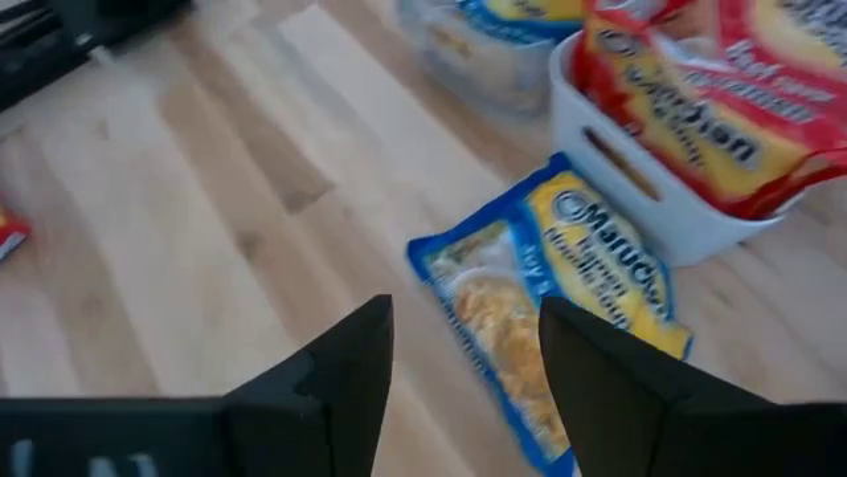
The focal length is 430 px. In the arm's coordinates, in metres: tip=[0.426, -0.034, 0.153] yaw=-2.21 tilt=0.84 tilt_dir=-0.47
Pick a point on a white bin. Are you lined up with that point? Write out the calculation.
White bin: pixel (686, 231)
Where the gripper would land if it went straight down: (493, 386)
Gap right in the picture ≈ 0.104 m
Gap up in the picture ≈ 0.070 m
Picture right, in the arm's axes = (cos(yaw), sin(yaw)) = (cos(-2.21), sin(-2.21)) = (-0.597, -0.803)
Picture up, in the arm's axes = (-sin(yaw), cos(yaw)) = (0.803, -0.597)
Move = gap right · picture right + gap up · picture up = 0.104 · (-0.597, -0.803) + 0.070 · (0.803, -0.597) = (-0.006, -0.125) m
Target = tip + move = (0.426, -0.034) + (-0.006, -0.125) = (0.420, -0.159) m
Length of the move = √((-0.006)² + (-0.125)²) = 0.125 m
Lined up (within 0.02 m)? 0.125 ≥ 0.02, so no
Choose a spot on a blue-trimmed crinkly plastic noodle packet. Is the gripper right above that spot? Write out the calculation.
Blue-trimmed crinkly plastic noodle packet: pixel (545, 244)
Where the gripper would land if it went straight down: (493, 386)
Gap right in the picture ≈ 0.035 m
Gap up in the picture ≈ 0.076 m
Picture right, in the arm's axes = (cos(yaw), sin(yaw)) = (cos(-2.21), sin(-2.21)) = (-0.597, -0.803)
Picture up, in the arm's axes = (-sin(yaw), cos(yaw)) = (0.803, -0.597)
Move = gap right · picture right + gap up · picture up = 0.035 · (-0.597, -0.803) + 0.076 · (0.803, -0.597) = (0.040, -0.073) m
Target = tip + move = (0.426, -0.034) + (0.040, -0.073) = (0.466, -0.107) m
Length of the move = √(0.040² + (-0.073)²) = 0.083 m
Lined up (within 0.02 m)? 0.083 ≥ 0.02, so no
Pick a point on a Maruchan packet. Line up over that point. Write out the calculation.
Maruchan packet: pixel (748, 141)
Where the gripper would land if it went straight down: (493, 386)
Gap right in the picture ≈ 0.113 m
Gap up in the picture ≈ 0.083 m
Picture right, in the arm's axes = (cos(yaw), sin(yaw)) = (cos(-2.21), sin(-2.21)) = (-0.597, -0.803)
Picture up, in the arm's axes = (-sin(yaw), cos(yaw)) = (0.803, -0.597)
Move = gap right · picture right + gap up · picture up = 0.113 · (-0.597, -0.803) + 0.083 · (0.803, -0.597) = (-0.001, -0.140) m
Target = tip + move = (0.426, -0.034) + (-0.001, -0.140) = (0.425, -0.174) m
Length of the move = √((-0.001)² + (-0.140)²) = 0.140 m
Already lined up (within 0.02 m)? 0.140 ≥ 0.02, so no
